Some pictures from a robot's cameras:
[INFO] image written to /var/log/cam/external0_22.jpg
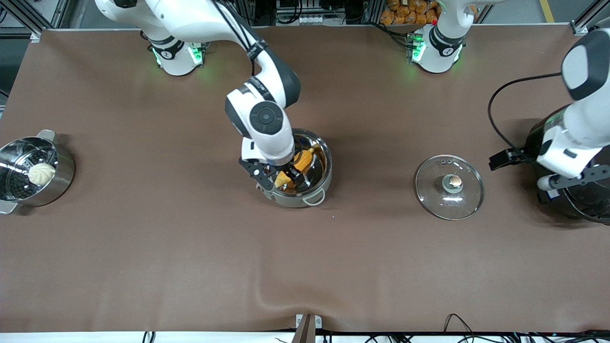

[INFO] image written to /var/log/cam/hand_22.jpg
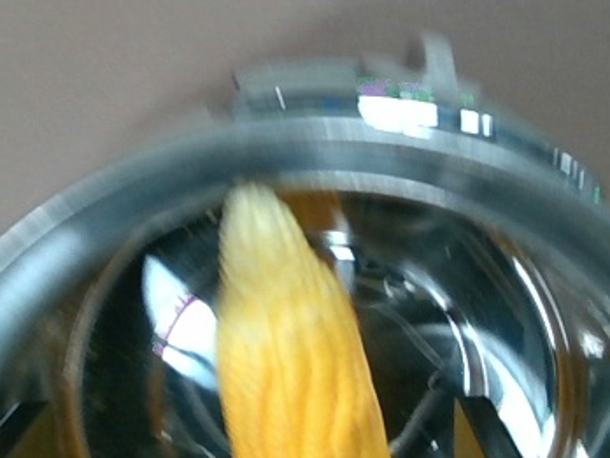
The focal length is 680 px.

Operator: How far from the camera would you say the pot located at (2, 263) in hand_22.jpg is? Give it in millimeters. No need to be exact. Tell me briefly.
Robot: Roughly 155 millimeters from the viewpoint.
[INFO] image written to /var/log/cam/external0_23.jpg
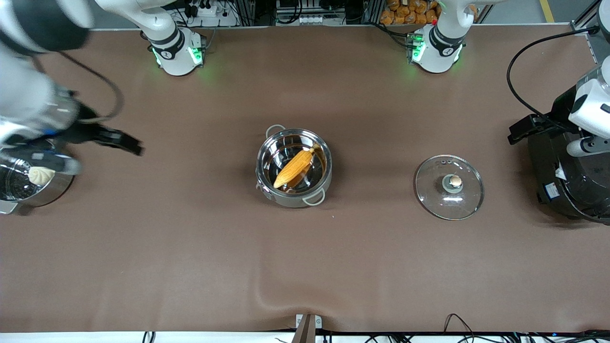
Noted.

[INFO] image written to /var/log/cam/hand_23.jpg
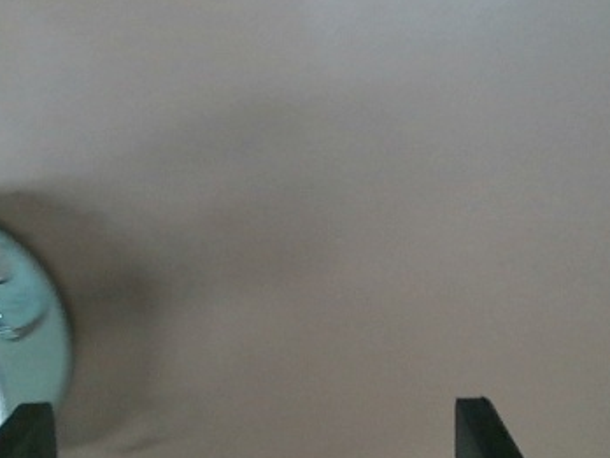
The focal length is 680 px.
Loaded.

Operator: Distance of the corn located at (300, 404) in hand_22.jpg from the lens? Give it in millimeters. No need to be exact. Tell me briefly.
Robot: I'd say 173 millimeters.
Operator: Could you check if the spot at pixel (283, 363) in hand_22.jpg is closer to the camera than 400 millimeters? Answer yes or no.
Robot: yes
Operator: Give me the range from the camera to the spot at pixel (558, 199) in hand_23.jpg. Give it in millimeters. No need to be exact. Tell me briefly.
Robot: Somewhere near 565 millimeters.
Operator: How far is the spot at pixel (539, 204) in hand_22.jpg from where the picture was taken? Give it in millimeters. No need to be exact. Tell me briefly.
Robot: 164 millimeters or so.
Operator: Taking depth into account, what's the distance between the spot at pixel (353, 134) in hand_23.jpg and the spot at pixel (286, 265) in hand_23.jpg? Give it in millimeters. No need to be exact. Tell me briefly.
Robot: They're about 130 millimeters apart.
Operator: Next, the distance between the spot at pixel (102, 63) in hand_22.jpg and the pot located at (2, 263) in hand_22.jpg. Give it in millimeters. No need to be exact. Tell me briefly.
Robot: approx 154 millimeters
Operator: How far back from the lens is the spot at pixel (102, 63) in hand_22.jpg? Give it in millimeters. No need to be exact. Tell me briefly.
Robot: It's about 286 millimeters away.
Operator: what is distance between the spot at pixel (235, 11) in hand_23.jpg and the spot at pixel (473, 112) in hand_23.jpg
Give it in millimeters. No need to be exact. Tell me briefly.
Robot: 211 millimeters or so.
